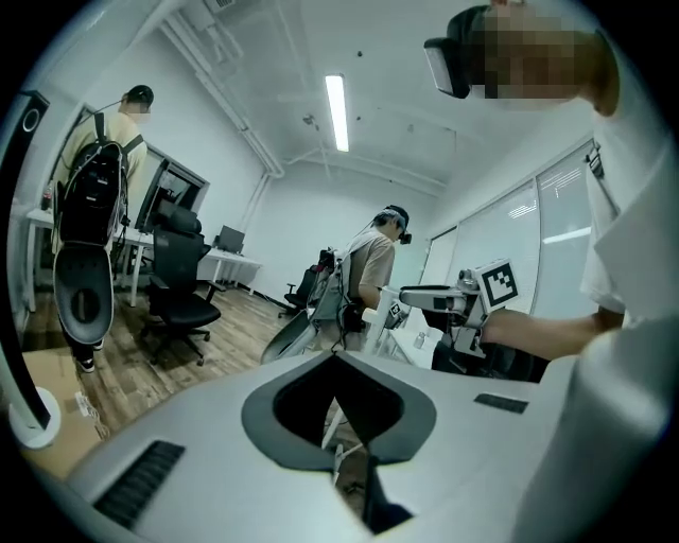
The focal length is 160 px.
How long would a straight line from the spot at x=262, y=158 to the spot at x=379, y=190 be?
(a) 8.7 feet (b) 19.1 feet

(a) 8.7 feet

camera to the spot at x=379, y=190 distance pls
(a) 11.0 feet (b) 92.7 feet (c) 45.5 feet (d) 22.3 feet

(a) 11.0 feet

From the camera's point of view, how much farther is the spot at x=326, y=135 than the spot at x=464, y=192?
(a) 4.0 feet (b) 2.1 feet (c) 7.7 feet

(b) 2.1 feet

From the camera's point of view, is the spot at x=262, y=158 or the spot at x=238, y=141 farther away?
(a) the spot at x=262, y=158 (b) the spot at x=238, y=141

(a) the spot at x=262, y=158

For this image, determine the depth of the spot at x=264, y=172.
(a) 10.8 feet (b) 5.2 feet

(a) 10.8 feet

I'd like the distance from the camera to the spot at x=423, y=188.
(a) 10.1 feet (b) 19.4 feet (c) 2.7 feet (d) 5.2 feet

(a) 10.1 feet

